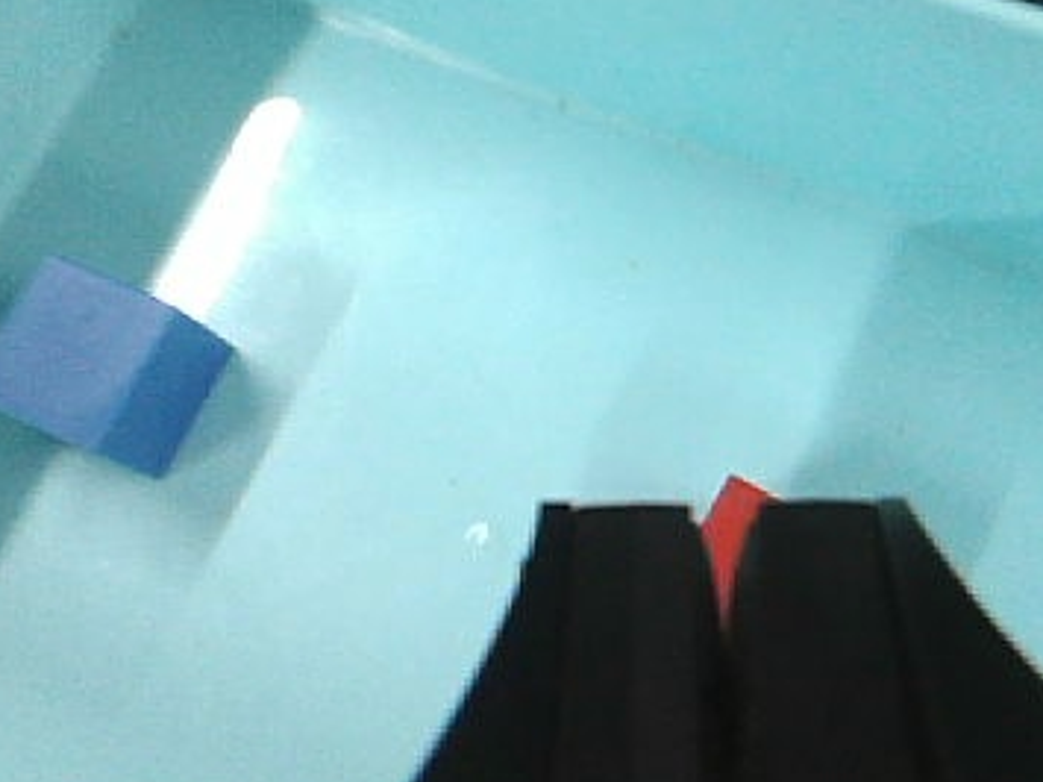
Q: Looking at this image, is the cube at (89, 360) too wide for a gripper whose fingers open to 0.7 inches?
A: yes
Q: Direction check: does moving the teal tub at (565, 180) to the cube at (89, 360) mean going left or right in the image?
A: left
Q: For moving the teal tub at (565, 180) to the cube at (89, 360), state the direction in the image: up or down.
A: down
